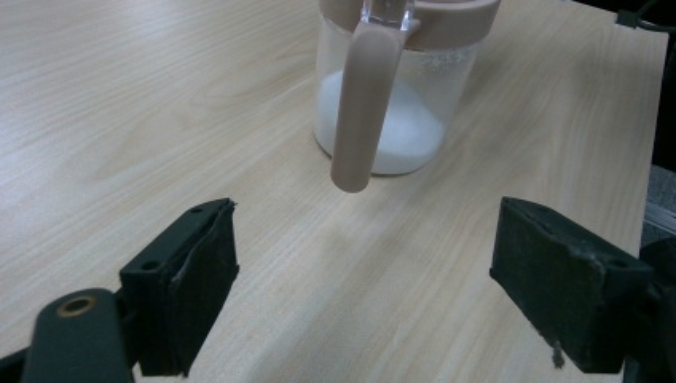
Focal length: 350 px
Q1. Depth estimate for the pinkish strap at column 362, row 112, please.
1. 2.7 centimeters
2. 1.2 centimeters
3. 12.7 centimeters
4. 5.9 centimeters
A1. 3.

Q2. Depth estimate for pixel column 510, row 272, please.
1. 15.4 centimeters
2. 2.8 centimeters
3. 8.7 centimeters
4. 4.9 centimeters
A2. 3.

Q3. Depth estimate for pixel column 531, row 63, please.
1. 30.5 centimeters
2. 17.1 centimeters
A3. 1.

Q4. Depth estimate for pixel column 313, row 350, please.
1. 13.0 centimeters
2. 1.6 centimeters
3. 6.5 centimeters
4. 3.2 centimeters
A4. 1.

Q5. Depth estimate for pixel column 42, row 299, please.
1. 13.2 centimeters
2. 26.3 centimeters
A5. 1.

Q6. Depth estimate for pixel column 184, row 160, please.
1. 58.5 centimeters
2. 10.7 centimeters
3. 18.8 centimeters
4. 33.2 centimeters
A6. 3.

